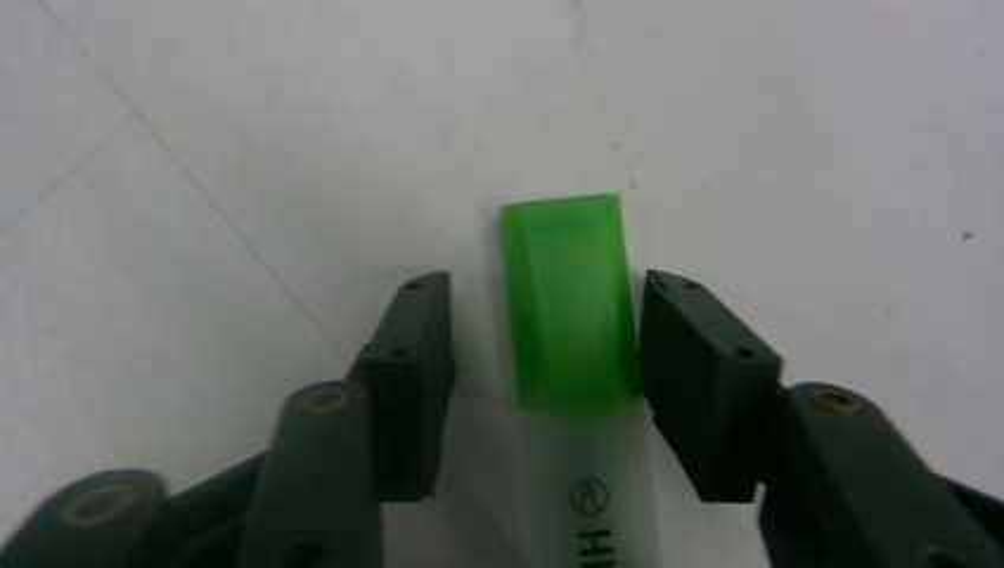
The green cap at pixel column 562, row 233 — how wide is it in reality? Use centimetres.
Approximately 2.2cm.
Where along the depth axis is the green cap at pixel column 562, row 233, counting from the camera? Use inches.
Approximately 3.7in.
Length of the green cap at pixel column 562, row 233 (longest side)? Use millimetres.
Approximately 41mm.
